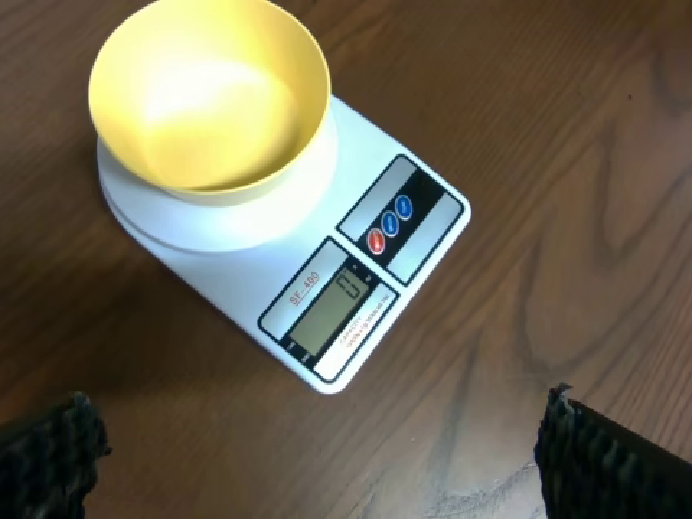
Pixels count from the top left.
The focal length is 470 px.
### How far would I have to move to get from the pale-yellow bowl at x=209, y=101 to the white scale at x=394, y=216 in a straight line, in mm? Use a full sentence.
The real-world distance between the pale-yellow bowl at x=209, y=101 and the white scale at x=394, y=216 is approximately 132mm.

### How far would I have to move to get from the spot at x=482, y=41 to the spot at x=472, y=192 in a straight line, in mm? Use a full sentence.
The real-world distance between the spot at x=482, y=41 and the spot at x=472, y=192 is approximately 130mm.

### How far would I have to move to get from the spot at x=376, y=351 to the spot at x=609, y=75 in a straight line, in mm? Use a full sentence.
The real-world distance between the spot at x=376, y=351 and the spot at x=609, y=75 is approximately 281mm.

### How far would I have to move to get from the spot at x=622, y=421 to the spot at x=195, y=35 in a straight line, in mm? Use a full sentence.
The real-world distance between the spot at x=622, y=421 and the spot at x=195, y=35 is approximately 341mm.

